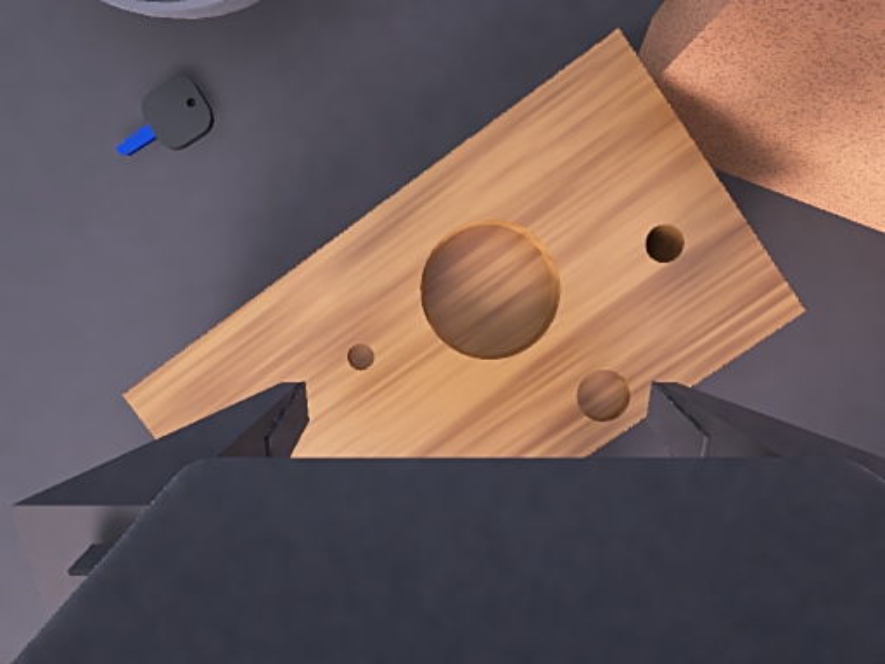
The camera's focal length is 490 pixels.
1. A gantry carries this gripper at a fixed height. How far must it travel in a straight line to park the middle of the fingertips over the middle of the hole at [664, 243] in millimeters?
~78mm
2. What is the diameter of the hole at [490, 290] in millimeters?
~47mm
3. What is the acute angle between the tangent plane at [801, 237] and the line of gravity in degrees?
~90°
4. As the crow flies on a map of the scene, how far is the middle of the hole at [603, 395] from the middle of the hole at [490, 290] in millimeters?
~52mm
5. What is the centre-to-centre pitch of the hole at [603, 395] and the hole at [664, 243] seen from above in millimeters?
~54mm
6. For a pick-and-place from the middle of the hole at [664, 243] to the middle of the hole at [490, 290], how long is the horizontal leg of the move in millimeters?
~59mm
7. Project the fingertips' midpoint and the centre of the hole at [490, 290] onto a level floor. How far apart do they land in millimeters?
~32mm
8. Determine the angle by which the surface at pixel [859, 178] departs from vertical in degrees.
~0°
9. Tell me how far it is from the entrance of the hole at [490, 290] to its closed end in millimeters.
~14mm
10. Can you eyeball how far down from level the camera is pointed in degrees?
~85°
